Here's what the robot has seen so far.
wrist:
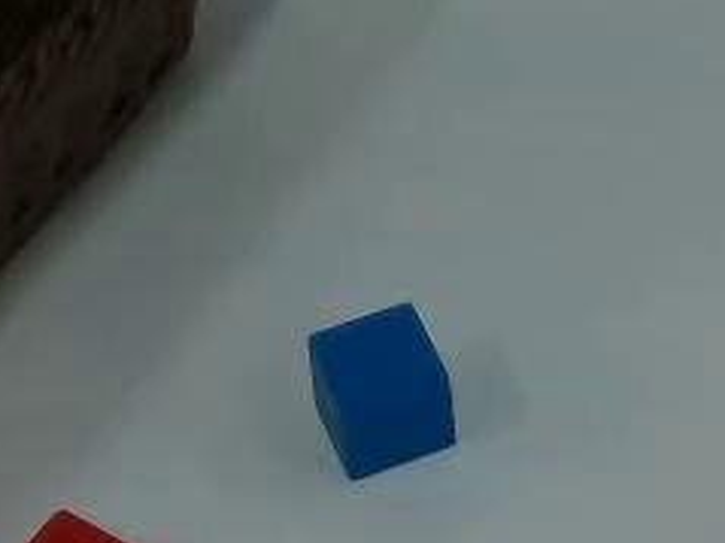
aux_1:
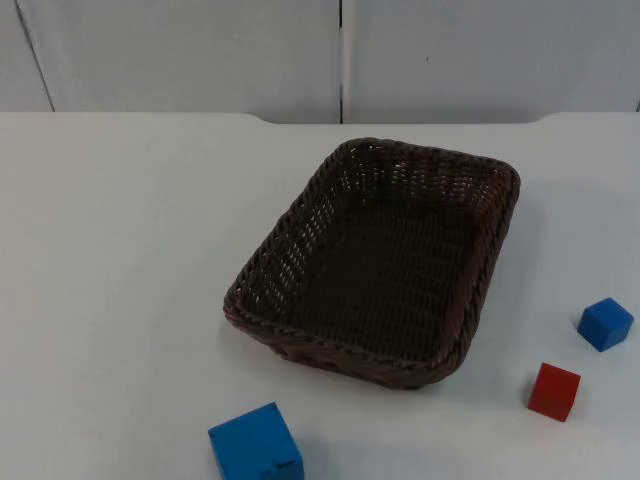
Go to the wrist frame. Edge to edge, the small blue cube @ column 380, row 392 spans 3.6 cm.
